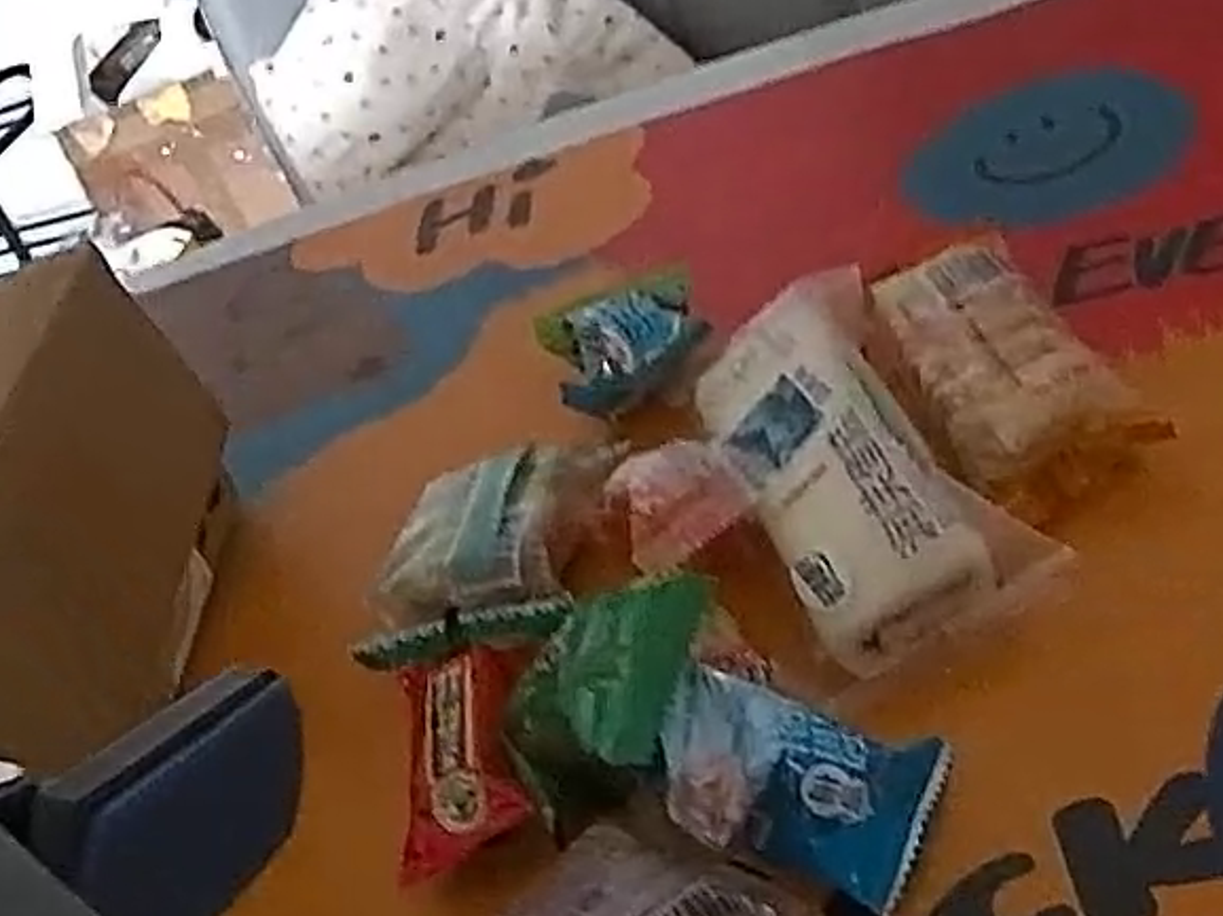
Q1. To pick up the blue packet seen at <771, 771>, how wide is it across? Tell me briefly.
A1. I'd estimate 3.1 centimetres.

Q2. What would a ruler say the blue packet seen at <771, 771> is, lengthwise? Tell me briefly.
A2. Approximately 5.5 centimetres.

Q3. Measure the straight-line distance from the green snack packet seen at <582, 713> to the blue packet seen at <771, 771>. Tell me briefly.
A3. Looks like 4.0 centimetres.

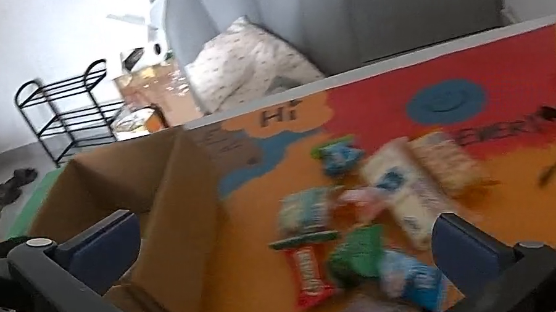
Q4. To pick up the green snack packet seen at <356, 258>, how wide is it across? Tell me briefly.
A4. I'd estimate 4.4 centimetres.

